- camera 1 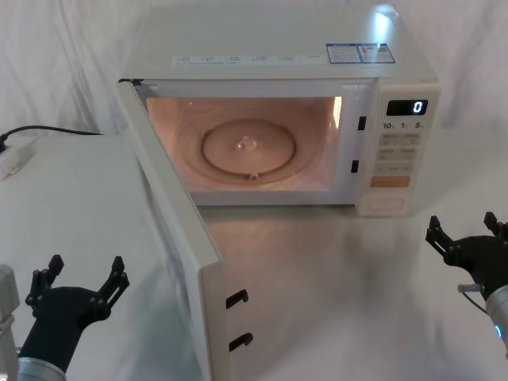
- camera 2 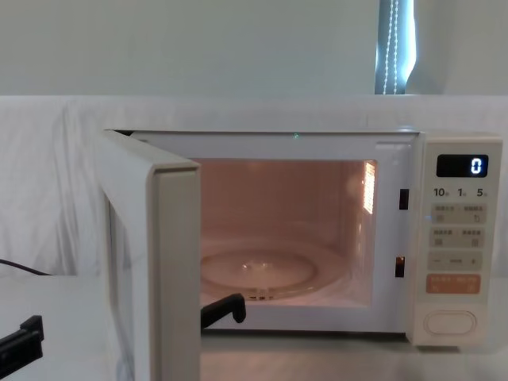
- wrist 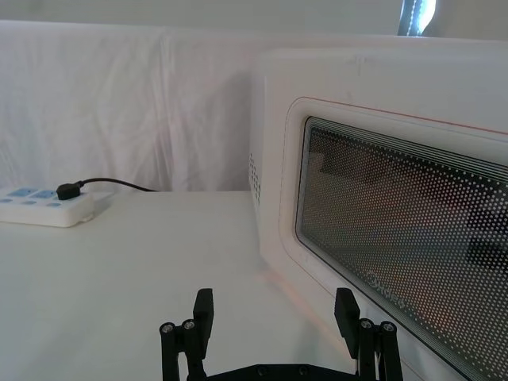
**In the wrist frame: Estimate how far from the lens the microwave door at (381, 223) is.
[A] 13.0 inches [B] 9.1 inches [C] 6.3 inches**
[B] 9.1 inches

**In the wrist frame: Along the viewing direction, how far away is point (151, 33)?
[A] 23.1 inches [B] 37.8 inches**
[A] 23.1 inches

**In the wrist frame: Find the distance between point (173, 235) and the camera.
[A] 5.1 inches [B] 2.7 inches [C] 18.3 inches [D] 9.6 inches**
[C] 18.3 inches

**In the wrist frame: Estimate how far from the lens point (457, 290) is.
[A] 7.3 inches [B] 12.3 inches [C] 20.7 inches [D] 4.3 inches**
[A] 7.3 inches

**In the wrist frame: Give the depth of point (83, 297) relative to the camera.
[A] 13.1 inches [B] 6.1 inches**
[A] 13.1 inches

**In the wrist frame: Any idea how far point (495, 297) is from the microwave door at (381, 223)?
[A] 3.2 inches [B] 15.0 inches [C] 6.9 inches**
[A] 3.2 inches

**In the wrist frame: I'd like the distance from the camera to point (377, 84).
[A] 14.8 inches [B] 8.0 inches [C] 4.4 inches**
[B] 8.0 inches

